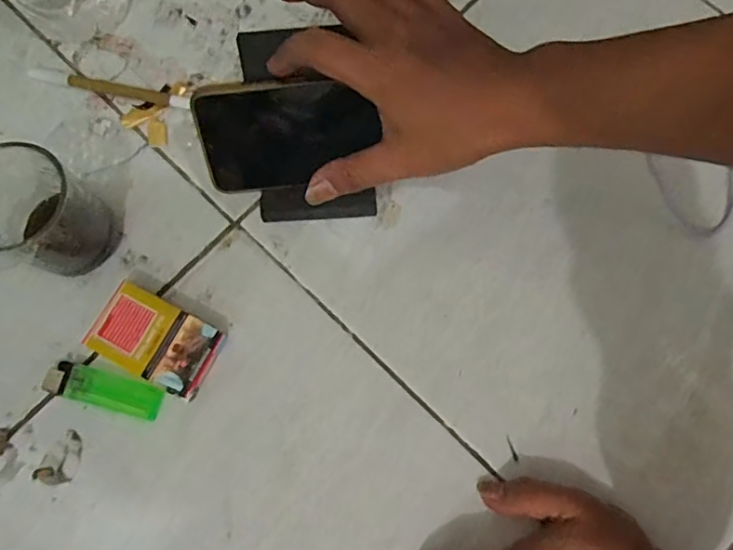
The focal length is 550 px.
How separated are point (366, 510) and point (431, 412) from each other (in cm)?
7.8

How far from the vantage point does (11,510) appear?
1.210ft

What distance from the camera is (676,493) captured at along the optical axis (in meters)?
0.364

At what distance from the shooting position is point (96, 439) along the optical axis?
1.243 feet

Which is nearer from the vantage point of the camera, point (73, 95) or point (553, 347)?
point (553, 347)

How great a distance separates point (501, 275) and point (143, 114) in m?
0.302

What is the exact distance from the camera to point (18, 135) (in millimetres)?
424

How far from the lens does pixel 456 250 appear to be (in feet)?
1.326

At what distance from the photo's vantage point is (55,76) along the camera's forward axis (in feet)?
1.451

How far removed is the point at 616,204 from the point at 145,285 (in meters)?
0.355

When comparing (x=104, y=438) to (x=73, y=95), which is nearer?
(x=104, y=438)

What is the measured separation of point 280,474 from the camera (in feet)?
1.216

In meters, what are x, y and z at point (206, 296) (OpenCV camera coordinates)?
(-0.116, 0.016, 0.404)

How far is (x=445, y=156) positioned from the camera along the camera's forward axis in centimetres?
31.0

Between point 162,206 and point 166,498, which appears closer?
point 166,498

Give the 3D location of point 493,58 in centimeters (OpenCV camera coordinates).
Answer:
(7.0, -12.0, 30.6)

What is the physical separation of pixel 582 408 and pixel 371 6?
0.291 meters

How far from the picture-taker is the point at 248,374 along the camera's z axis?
1.273 feet

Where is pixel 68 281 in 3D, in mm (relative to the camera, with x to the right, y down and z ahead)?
(-217, 5, 404)

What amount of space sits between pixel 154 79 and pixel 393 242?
0.768 ft

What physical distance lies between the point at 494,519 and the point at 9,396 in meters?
0.341
